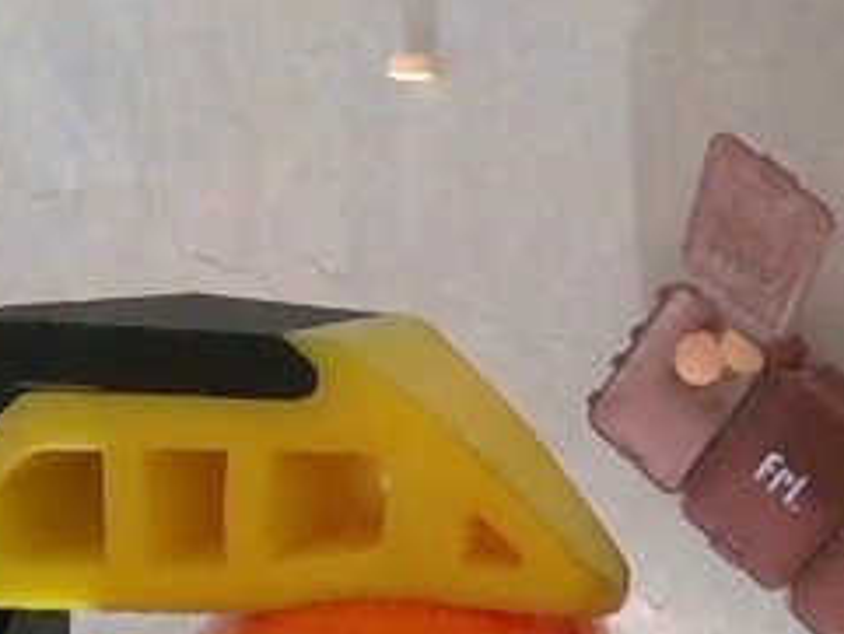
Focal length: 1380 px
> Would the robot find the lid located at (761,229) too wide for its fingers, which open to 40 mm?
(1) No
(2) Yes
(1)
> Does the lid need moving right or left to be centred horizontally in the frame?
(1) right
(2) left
(2)
